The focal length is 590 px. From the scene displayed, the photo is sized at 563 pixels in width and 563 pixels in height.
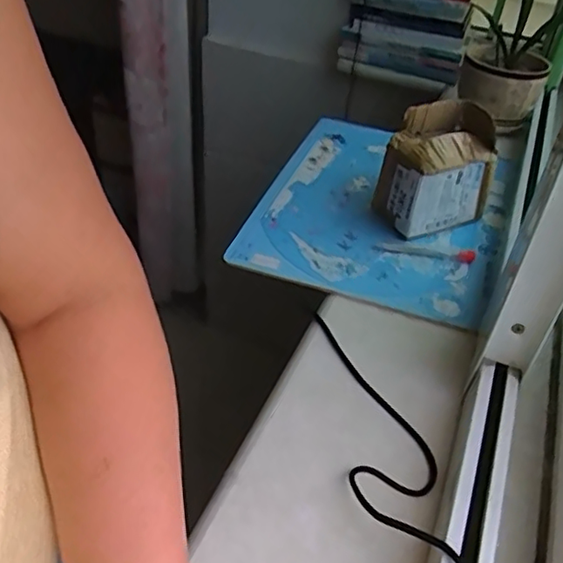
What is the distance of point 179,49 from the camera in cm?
125.8

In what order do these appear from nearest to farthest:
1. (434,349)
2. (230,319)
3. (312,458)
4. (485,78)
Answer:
(312,458) < (434,349) < (485,78) < (230,319)

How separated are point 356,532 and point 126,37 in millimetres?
1152

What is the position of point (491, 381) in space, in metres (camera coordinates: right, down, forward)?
(0.171, 0.081, 0.479)

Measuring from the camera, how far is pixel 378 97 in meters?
1.077

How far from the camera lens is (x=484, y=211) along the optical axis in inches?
28.04

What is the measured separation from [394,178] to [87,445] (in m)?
0.457

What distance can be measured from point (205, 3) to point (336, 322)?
91.9 cm

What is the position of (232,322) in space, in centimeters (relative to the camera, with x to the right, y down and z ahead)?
(-12.8, 10.8, 153.6)

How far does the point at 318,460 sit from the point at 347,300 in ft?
0.590

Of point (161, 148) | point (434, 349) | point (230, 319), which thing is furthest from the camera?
point (230, 319)

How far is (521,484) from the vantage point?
457 millimetres

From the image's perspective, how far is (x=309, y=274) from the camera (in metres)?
0.612

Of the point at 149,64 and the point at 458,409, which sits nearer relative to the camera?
the point at 458,409

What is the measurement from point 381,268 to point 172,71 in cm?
86.3

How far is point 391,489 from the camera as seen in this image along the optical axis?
1.422 feet

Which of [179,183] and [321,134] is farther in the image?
[179,183]

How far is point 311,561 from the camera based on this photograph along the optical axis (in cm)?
38.8

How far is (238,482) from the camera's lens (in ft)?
1.402

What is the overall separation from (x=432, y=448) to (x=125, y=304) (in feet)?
0.872

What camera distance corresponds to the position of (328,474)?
1.441ft

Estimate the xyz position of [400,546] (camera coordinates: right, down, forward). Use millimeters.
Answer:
(80, 179, 398)

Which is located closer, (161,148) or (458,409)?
(458,409)
